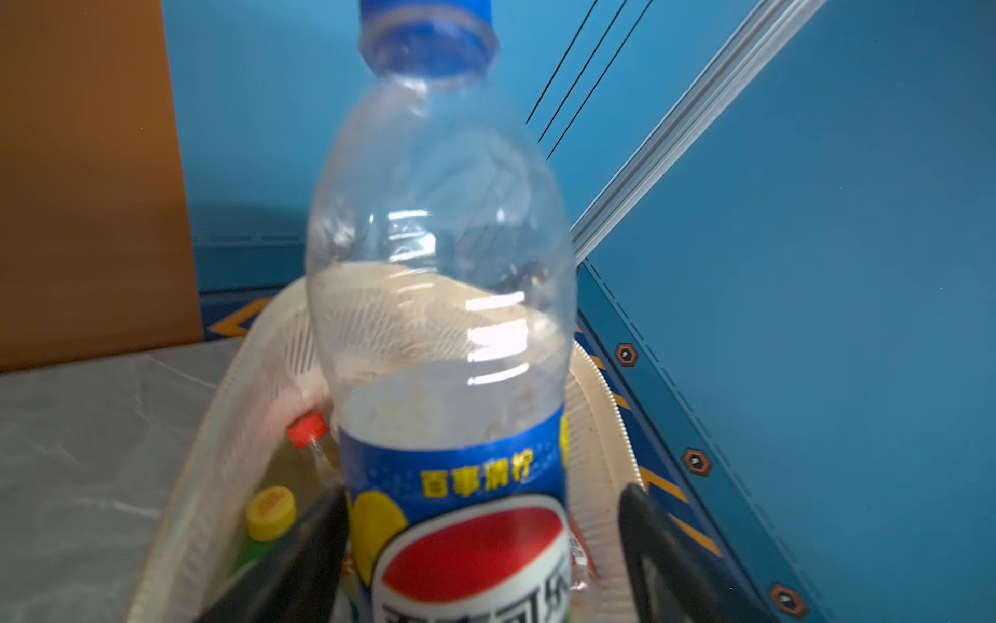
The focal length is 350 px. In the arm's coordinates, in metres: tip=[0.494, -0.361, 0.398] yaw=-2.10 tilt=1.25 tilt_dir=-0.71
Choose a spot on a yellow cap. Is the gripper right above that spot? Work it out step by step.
Yellow cap: at (271, 513)
Spot straight below the gripper: (483, 507)
Error right in the picture ≈ -0.048 m
Error up in the picture ≈ 0.043 m
Picture right, in the arm's axes = (cos(yaw), sin(yaw)) = (cos(-2.10), sin(-2.10)) = (-0.505, -0.863)
Picture up, in the arm's axes = (-sin(yaw), cos(yaw)) = (0.863, -0.505)
Move = error right * picture right + error up * picture up = -0.048 * (-0.505, -0.863) + 0.043 * (0.863, -0.505) = (0.061, 0.020) m
New position = tip + move = (0.494, -0.361) + (0.061, 0.020) = (0.555, -0.341) m
Length of the move = sqrt(0.061^2 + 0.020^2) = 0.064 m
Lined up (within 0.02 m)? 0.064 >= 0.02, so no
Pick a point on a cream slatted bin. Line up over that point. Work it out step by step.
Cream slatted bin: at (195, 530)
Spot straight below the gripper: (483, 507)
Error right in the picture ≈ -0.073 m
Error up in the picture ≈ 0.007 m, after correcting for the viewing angle (in raw pixels, the point is below the landing spot)
Picture right, in the arm's axes = (cos(yaw), sin(yaw)) = (cos(-2.10), sin(-2.10)) = (-0.505, -0.863)
Picture up, in the arm's axes = (-sin(yaw), cos(yaw)) = (0.863, -0.505)
Move = error right * picture right + error up * picture up = -0.073 * (-0.505, -0.863) + 0.007 * (0.863, -0.505) = (0.043, 0.059) m
New position = tip + move = (0.494, -0.361) + (0.043, 0.059) = (0.537, -0.302) m
Length of the move = sqrt(0.043^2 + 0.059^2) = 0.073 m
Lined up to begin with (within 0.02 m)? 0.073 >= 0.02, so no
